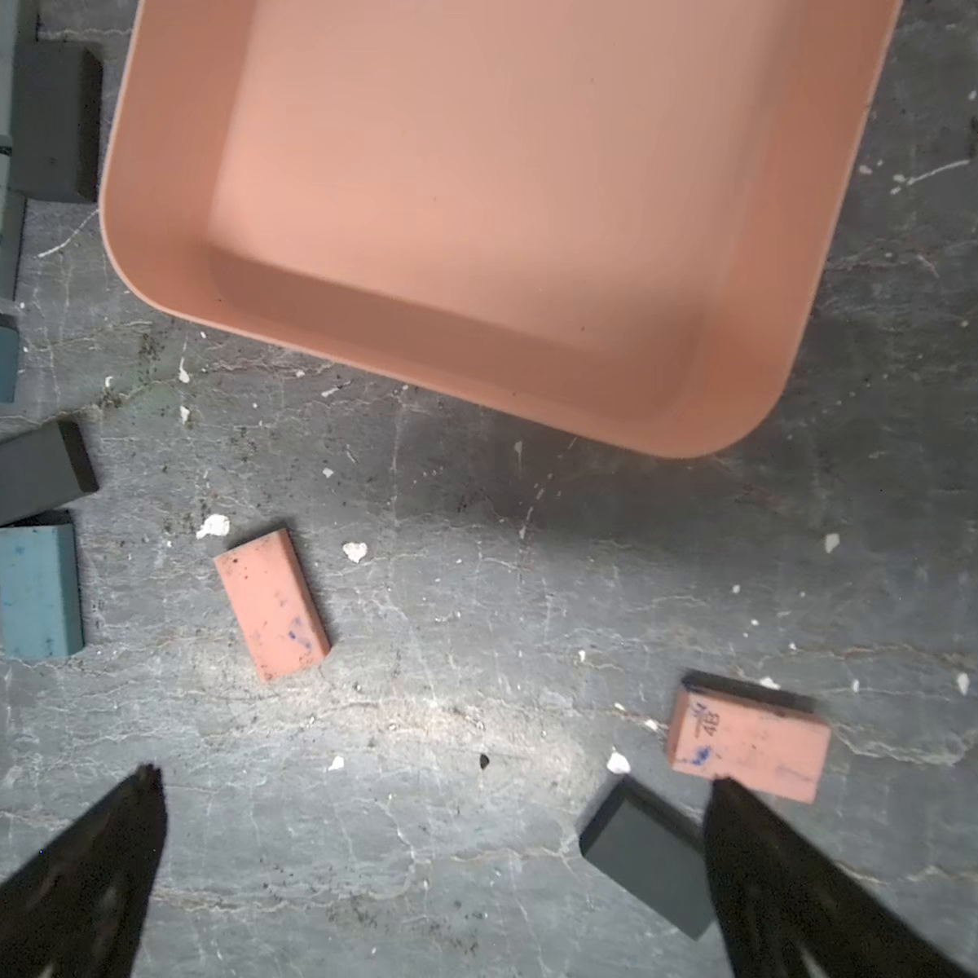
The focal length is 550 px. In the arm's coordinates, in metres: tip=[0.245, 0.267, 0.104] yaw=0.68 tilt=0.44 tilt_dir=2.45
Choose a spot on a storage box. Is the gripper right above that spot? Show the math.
Storage box: at (159, 211)
Going straight down, the gripper lands at: (471, 637)
Offset right in the image ≈ -0.092 m
Offset up in the image ≈ 0.126 m
Image right, in the arm's axes = (cos(yaw), sin(yaw)) = (cos(0.68), sin(0.68)) = (0.778, 0.629)
Image up, in the arm's axes = (-sin(yaw), cos(yaw)) = (-0.629, 0.778)
Move = offset right × image right + offset up × image up = -0.092 × (0.778, 0.629) + 0.126 × (-0.629, 0.778) = (-0.151, 0.040) m
Goal = tip + move = (0.245, 0.267) + (-0.151, 0.040) = (0.094, 0.307) m
Distance to move = √((-0.151)² + 0.040²) = 0.156 m
Lined up (within 0.02 m)? 0.156 ≥ 0.02, so no
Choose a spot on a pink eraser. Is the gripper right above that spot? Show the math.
Pink eraser: at (270, 615)
Going straight down, the gripper lands at: (471, 637)
Offset right in the image ≈ -0.068 m
Offset up in the image ≈ 0.008 m
Image right, in the arm's axes = (cos(yaw), sin(yaw)) = (cos(0.68), sin(0.68)) = (0.778, 0.629)
Image up, in the arm's axes = (-sin(yaw), cos(yaw)) = (-0.629, 0.778)
Move = offset right × image right + offset up × image up = -0.068 × (0.778, 0.629) + 0.008 × (-0.629, 0.778) = (-0.058, -0.037) m
Goal = tip + move = (0.245, 0.267) + (-0.058, -0.037) = (0.187, 0.230) m
Distance to move = √((-0.058)² + (-0.037)²) = 0.069 m
Lined up (within 0.02 m)? 0.069 ≥ 0.02, so no
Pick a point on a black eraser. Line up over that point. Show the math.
Black eraser: at (642, 856)
Going straight down, the gripper lands at: (471, 637)
Offset right in the image ≈ 0.057 m
Offset up in the image ≈ -0.064 m
Image right, in the arm's axes = (cos(yaw), sin(yaw)) = (cos(0.68), sin(0.68)) = (0.778, 0.629)
Image up, in the arm's axes = (-sin(yaw), cos(yaw)) = (-0.629, 0.778)
Move = offset right × image right + offset up × image up = 0.057 × (0.778, 0.629) + (-0.064) × (-0.629, 0.778) = (0.085, -0.014) m
Goal = tip + move = (0.245, 0.267) + (0.085, -0.014) = (0.330, 0.253) m
Distance to move = √(0.085² + (-0.014)²) = 0.086 m
Already lined up (within 0.02 m)? 0.086 ≥ 0.02, so no
